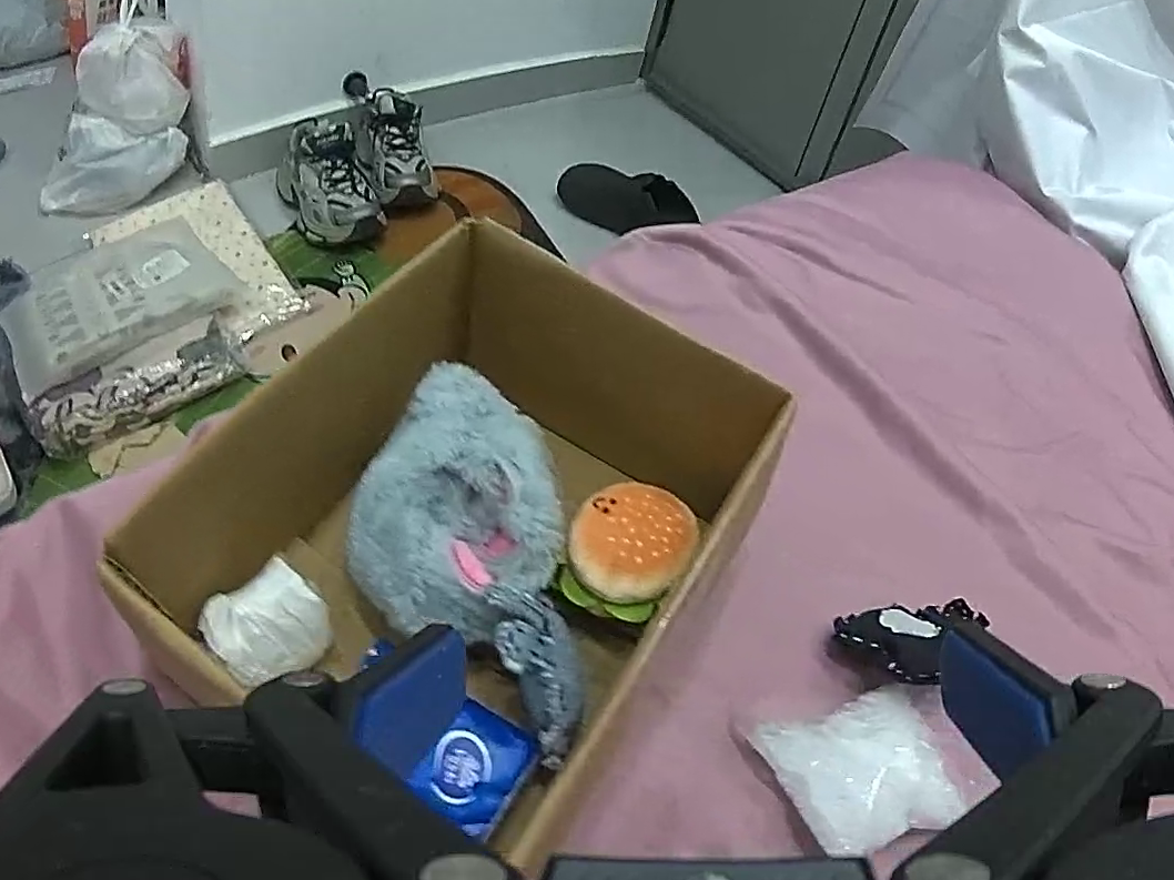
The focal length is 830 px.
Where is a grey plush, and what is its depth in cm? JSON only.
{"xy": [461, 508], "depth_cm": 27.8}
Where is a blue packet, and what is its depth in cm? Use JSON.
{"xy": [466, 769], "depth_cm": 24.7}
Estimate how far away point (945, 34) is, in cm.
76.1
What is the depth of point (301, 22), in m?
1.03
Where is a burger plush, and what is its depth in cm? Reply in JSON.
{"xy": [633, 547], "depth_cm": 30.2}
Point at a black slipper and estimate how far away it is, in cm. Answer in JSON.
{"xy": [627, 194], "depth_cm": 120.6}
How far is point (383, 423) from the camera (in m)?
0.33
